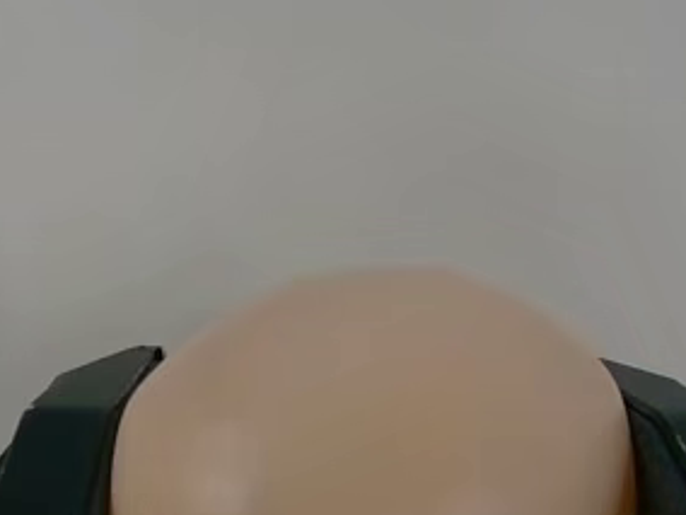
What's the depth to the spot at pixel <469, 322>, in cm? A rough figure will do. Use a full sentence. In this image, the depth of the spot at pixel <469, 322> is roughly 8 cm.
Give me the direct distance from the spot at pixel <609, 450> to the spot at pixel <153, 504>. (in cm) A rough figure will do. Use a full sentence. Going straight from the spot at pixel <609, 450> to the spot at pixel <153, 504> covers 4 cm.
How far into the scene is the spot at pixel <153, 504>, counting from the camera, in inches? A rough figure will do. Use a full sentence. The spot at pixel <153, 504> lies at roughly 3 in from the camera.
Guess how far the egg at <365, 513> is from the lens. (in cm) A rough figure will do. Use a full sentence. Relative to the camera, the egg at <365, 513> sits at a depth of 7 cm.
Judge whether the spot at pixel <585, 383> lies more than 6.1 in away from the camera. no
